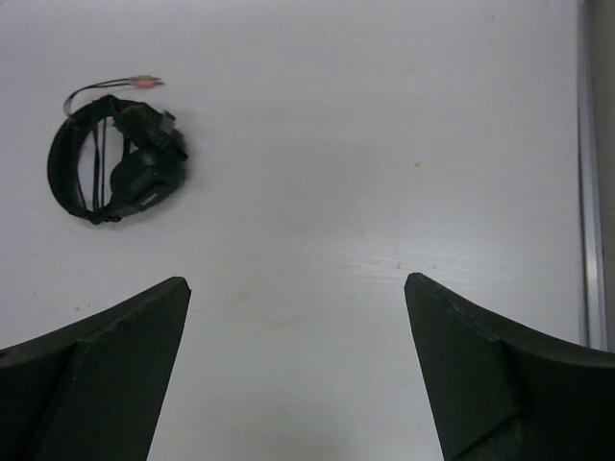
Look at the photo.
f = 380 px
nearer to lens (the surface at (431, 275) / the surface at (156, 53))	The surface at (431, 275).
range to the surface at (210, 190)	47.7 centimetres.
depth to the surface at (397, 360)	39.4 centimetres.
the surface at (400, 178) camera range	43.6 centimetres.
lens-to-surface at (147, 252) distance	47.3 centimetres.
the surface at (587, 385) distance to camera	5.2 centimetres.
